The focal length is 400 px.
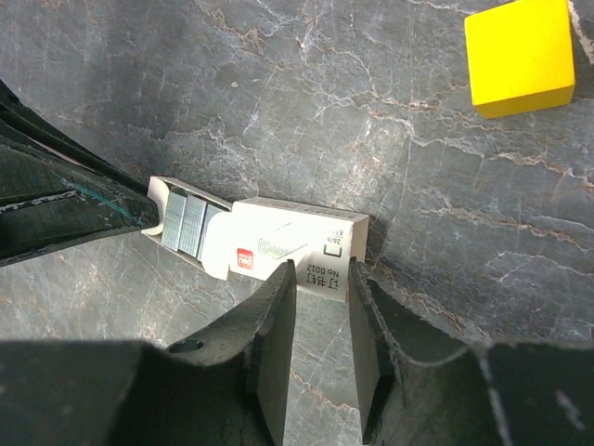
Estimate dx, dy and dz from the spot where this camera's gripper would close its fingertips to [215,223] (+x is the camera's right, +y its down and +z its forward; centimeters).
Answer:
(-4.4, -1.7, 2.5)

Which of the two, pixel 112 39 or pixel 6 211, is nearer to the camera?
pixel 6 211

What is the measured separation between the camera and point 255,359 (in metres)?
0.07

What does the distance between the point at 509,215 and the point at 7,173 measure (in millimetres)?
197

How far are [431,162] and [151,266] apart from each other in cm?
15.8

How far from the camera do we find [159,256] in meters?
0.22

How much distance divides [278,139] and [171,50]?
8.2 cm

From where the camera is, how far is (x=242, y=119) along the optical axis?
0.18 metres

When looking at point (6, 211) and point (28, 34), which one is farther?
point (28, 34)

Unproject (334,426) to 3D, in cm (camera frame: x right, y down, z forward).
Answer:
(1.6, 8.6, 16.8)

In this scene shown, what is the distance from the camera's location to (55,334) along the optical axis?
280mm

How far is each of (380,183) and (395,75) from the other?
40 millimetres

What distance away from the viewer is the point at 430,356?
0.217 feet

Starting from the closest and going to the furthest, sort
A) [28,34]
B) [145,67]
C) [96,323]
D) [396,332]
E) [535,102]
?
1. [396,332]
2. [535,102]
3. [145,67]
4. [96,323]
5. [28,34]

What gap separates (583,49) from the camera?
0.11m

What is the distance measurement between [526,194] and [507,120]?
2.5 cm

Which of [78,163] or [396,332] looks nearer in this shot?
[396,332]

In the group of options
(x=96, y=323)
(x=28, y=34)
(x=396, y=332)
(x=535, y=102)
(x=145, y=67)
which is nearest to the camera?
(x=396, y=332)

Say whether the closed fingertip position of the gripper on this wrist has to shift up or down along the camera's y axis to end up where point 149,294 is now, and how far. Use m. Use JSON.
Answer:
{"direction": "down", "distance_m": 0.022}

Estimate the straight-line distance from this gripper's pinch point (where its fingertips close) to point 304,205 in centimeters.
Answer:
3.1

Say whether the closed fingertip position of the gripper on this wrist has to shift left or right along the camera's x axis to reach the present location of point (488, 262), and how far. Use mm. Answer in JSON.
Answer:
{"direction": "right", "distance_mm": 56}

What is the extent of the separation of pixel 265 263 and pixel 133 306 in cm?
11.4

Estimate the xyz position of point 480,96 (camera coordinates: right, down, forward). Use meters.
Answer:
(0.051, -0.035, 0.108)

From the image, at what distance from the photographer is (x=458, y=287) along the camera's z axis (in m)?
0.14

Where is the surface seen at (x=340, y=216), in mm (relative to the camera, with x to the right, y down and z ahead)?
(16, -2, 148)

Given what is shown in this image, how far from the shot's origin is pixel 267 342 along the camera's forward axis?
0.08 meters

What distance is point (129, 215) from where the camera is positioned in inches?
7.52
